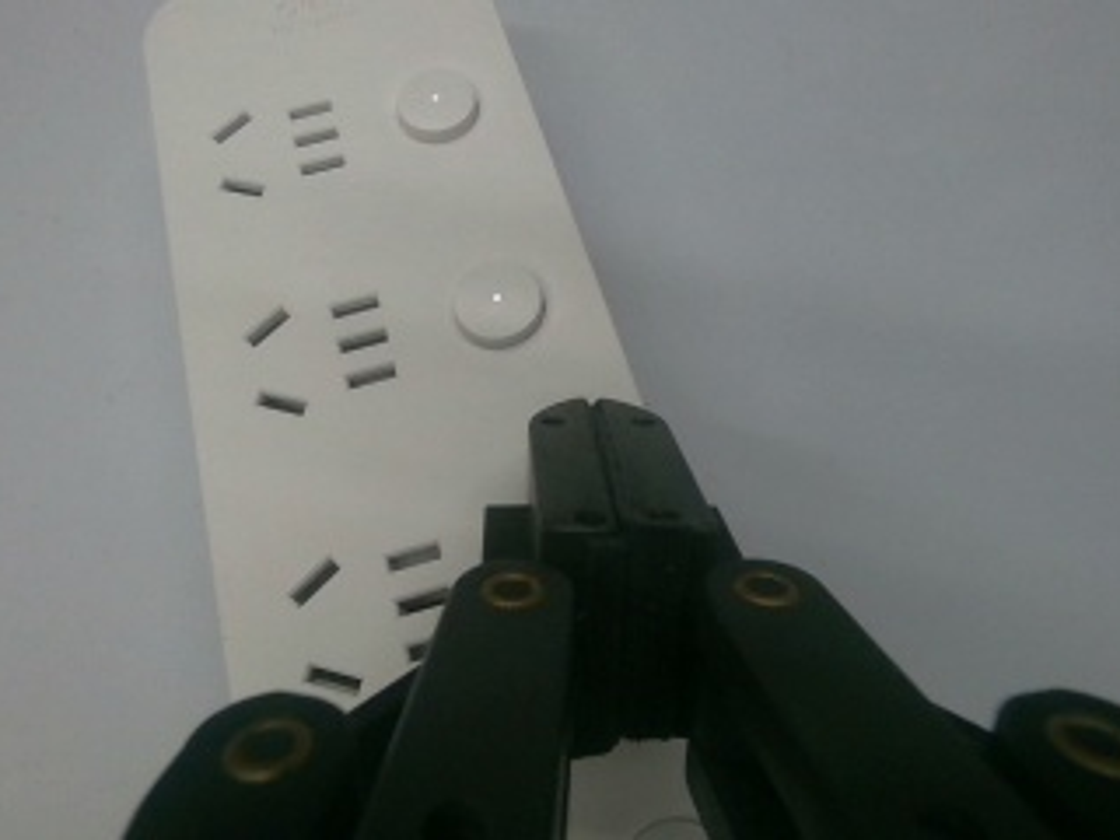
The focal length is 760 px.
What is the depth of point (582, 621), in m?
0.074
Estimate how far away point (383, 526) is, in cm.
11.1
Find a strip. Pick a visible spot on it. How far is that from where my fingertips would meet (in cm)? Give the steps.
Where the fingertips would meet: at (566, 464), depth ~ 11.2 cm
Strip: at (344, 330), depth ~ 12.2 cm
Forward = object depth - fingertip depth = 12.2 - 11.2 = 1.0 cm
Right of the fingertips ~ -3.5 cm
Down from the fingertips ~ -2.1 cm
Total distance = sqrt(forward**2 + right**2 + down**2) = sqrt(1.0**2 + (-3.5)**2 + (-2.1)**2) = 4.2 cm
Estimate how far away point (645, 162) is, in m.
0.169
